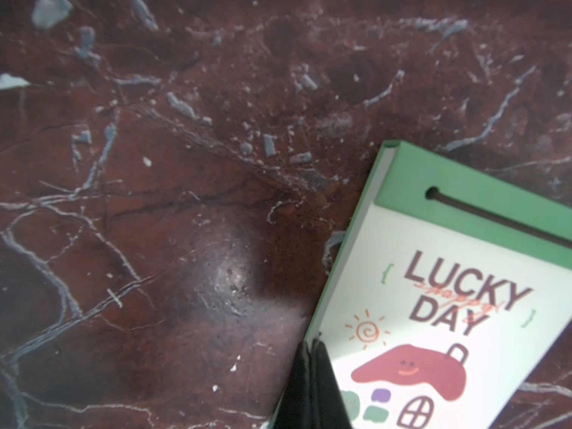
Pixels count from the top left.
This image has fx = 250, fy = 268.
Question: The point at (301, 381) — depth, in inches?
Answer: Around 2.9 in.

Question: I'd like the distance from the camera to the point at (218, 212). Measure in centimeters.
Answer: Around 10.1 cm.

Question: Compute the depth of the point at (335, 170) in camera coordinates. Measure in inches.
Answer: Around 3.7 in.

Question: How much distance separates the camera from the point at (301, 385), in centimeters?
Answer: Around 7.3 cm.

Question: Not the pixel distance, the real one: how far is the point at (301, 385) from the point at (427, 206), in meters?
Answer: Around 0.062 m.

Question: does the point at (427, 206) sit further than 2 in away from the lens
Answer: Yes.

